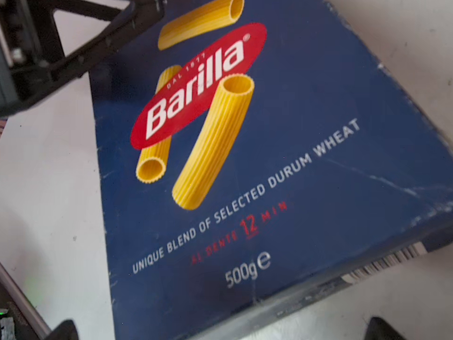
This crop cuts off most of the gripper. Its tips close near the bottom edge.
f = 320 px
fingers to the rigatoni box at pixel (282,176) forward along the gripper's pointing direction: 0.034 m
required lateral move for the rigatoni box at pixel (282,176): right
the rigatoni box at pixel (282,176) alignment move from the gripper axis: right by 0.025 m and up by 0.031 m
